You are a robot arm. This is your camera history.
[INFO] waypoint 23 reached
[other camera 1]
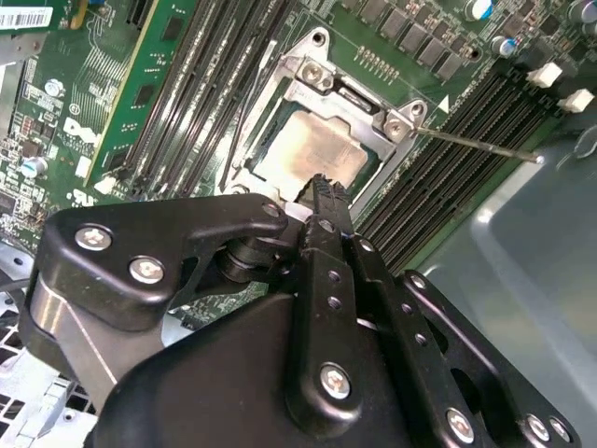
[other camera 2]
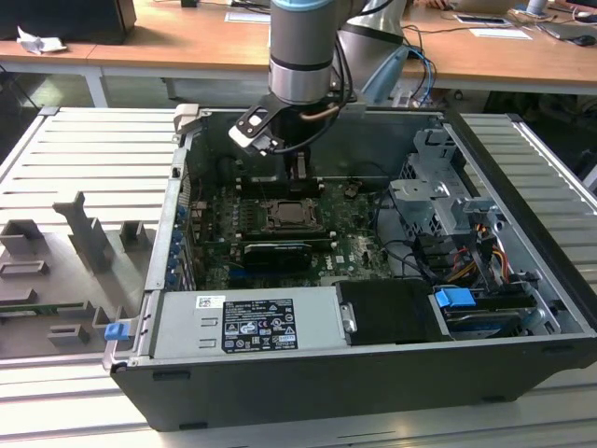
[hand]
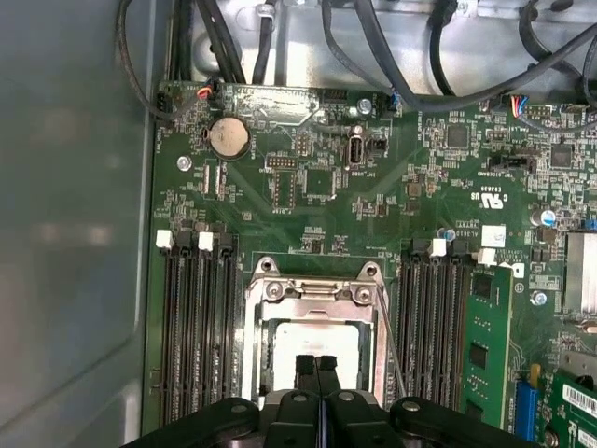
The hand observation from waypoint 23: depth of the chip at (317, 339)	7 inches
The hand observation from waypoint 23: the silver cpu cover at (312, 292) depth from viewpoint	8 inches
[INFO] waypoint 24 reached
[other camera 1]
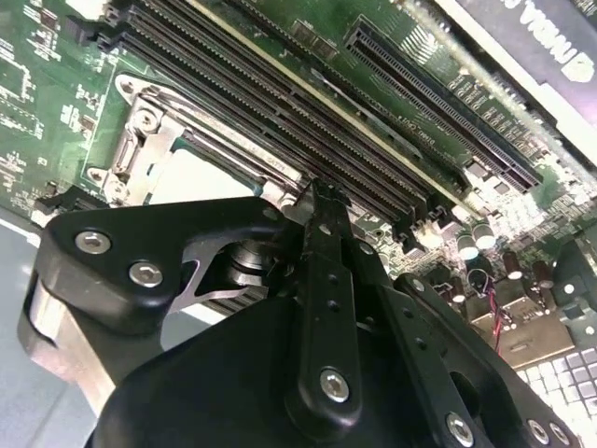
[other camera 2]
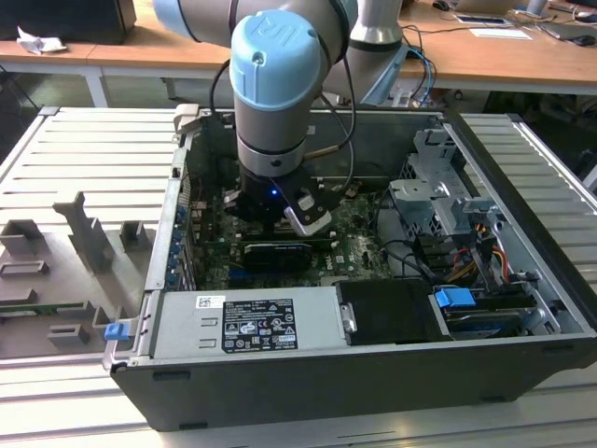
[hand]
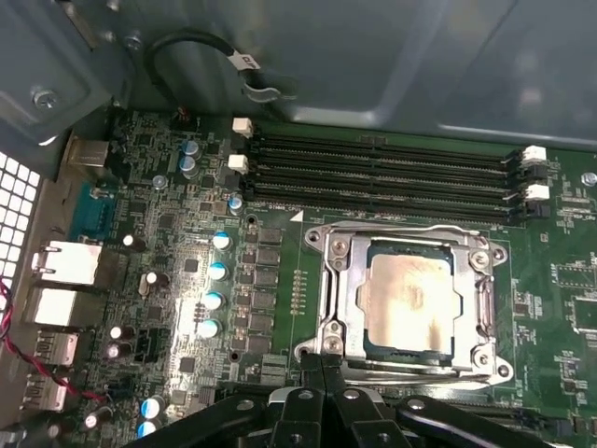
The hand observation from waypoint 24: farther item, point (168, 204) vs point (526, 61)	Point (168, 204)
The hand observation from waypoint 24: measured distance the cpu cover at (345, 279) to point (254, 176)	3 inches
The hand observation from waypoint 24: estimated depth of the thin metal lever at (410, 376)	7 inches
